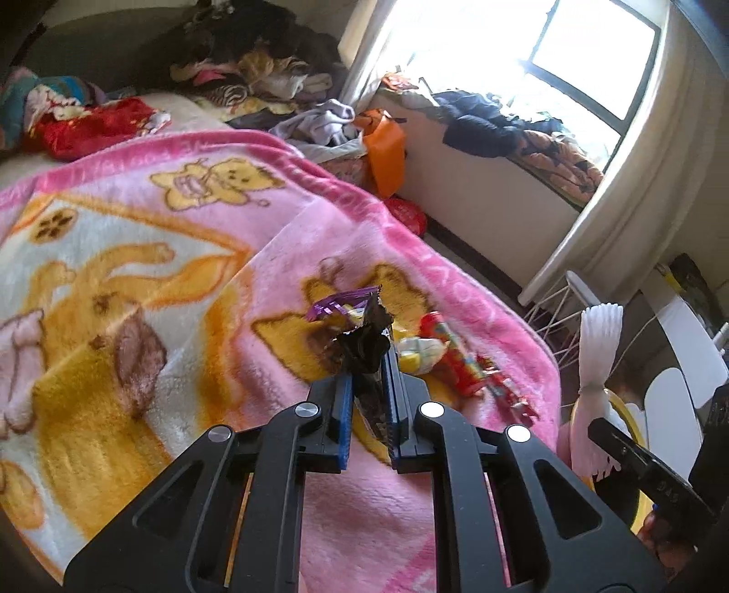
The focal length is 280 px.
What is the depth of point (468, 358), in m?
0.254
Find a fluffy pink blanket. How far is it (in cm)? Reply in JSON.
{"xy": [190, 256], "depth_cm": 24.8}
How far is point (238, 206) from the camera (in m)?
0.348
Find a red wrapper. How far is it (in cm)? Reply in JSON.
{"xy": [461, 360], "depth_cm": 25.0}
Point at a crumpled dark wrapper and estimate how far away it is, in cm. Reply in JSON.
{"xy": [364, 346], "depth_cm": 10.1}
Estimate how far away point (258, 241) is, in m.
0.306
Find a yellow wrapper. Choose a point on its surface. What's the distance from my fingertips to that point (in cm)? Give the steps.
Where the fingertips would meet: pixel (364, 364), depth ≈ 13.1 cm
Yellow wrapper: pixel (417, 351), depth ≈ 23.5 cm
Forward = object depth − fingertip depth = 23.5 − 13.1 = 10.4 cm
Right of the fingertips ≈ 4.6 cm
Down from the fingertips ≈ 1.7 cm
Total distance = √(forward² + right² + down²) = √(10.4² + 4.6² + 1.7²) = 11.5 cm
